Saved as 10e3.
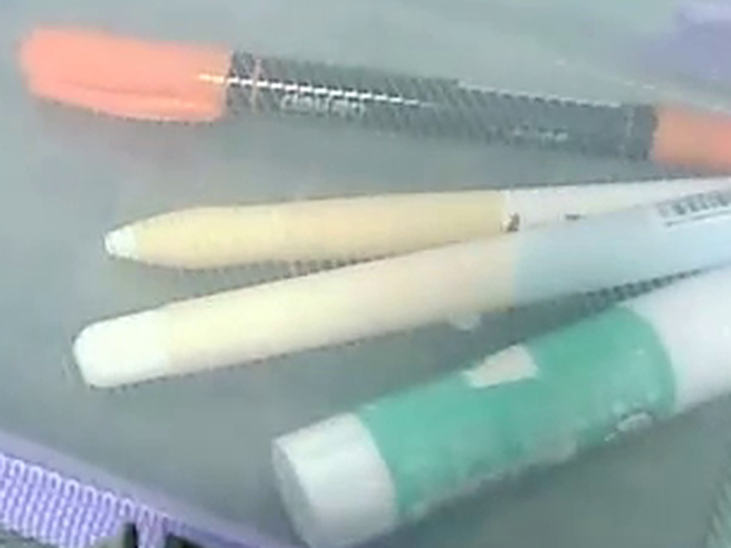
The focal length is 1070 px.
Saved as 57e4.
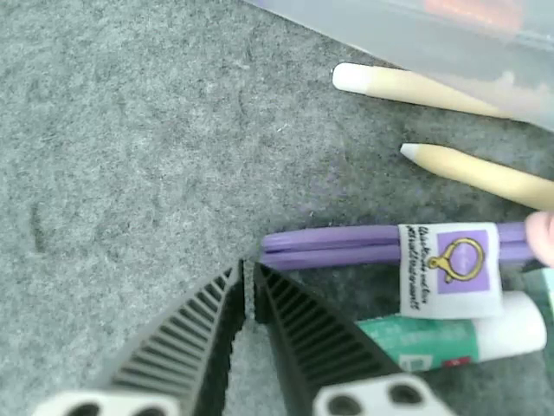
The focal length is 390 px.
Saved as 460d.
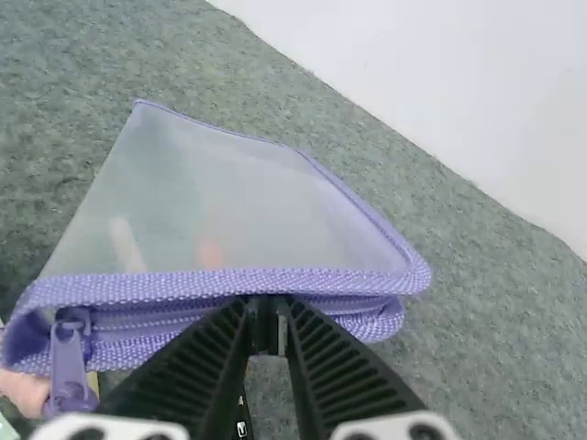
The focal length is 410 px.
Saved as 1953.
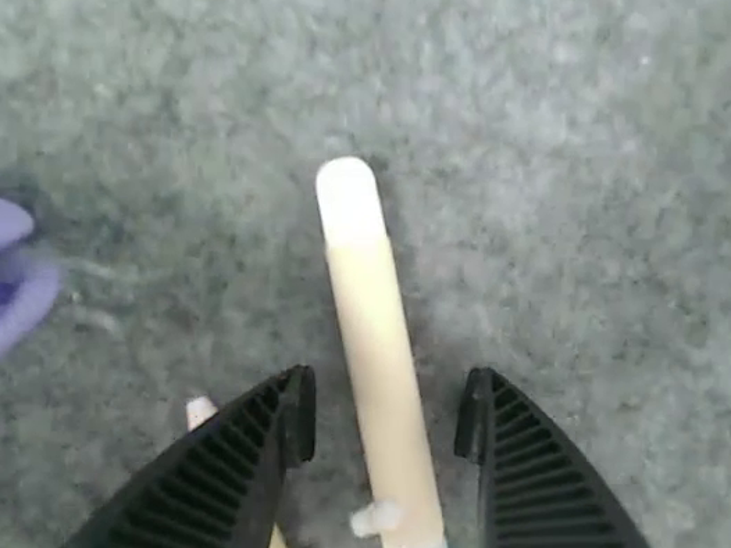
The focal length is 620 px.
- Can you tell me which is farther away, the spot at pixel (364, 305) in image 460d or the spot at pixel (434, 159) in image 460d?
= spot at pixel (434, 159) in image 460d
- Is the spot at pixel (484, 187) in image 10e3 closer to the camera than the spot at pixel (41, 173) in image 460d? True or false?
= true
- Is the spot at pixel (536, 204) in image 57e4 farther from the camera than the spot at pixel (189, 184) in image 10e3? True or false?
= false
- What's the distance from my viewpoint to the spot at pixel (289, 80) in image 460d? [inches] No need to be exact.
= 17
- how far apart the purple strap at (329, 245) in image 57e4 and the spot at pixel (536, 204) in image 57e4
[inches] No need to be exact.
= 3
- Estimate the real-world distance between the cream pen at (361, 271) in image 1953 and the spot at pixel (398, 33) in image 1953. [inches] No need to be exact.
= 2
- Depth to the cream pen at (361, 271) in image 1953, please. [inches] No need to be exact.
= 5
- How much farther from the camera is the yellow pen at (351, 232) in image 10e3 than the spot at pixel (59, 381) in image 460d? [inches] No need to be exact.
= 3
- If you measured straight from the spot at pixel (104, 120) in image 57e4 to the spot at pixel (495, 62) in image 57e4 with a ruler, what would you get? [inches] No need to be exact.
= 7
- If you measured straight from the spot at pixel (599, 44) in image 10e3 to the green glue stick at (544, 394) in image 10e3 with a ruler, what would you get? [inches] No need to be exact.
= 3
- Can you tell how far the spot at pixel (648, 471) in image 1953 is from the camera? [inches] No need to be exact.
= 5
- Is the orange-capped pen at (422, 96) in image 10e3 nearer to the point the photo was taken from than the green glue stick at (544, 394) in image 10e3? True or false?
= false
